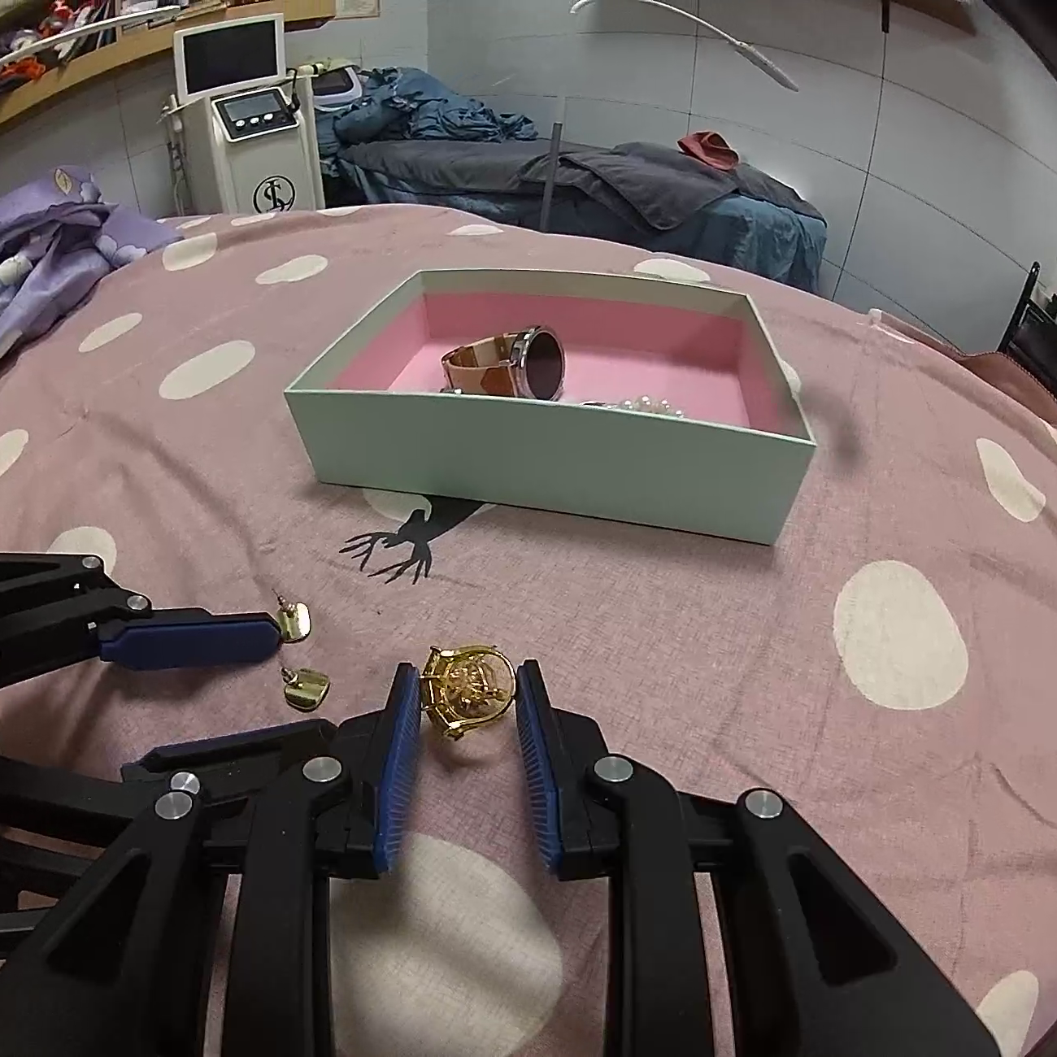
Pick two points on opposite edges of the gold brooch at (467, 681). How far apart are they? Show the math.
True size ~ 2.2 cm
Edge pixels: (467, 646), (468, 729)
Size in the image = sqrt((468 - 467)**2 + (729 - 646)**2) = 83 px
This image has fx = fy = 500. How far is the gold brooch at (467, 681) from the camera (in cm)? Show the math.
Distance from the camera = focal length * true size / size in the image = 500 * 2.2 / 83 = 13.3 cm
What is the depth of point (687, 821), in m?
0.067
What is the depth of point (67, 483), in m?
0.216
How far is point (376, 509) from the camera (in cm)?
20.2
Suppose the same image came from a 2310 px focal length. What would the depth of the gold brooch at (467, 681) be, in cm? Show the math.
Distance from the camera = focal length * true size / size in the image = 2310 * 2.2 / 83 = 61.2 cm
